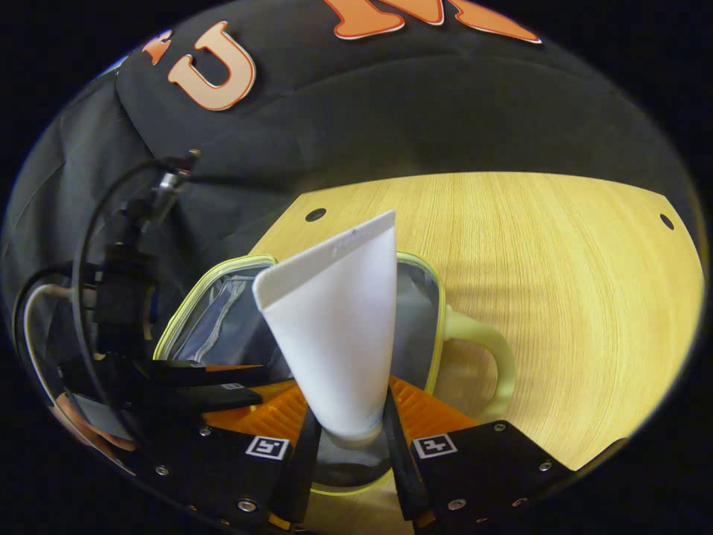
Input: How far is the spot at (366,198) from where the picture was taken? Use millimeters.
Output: 500 millimeters
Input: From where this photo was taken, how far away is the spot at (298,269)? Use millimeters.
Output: 59 millimeters
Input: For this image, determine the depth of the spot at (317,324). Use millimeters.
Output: 66 millimeters
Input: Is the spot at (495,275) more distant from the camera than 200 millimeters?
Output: Yes
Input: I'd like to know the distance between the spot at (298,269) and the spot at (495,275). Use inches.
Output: 11.2 inches
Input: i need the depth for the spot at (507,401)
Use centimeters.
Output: 15.8 centimeters
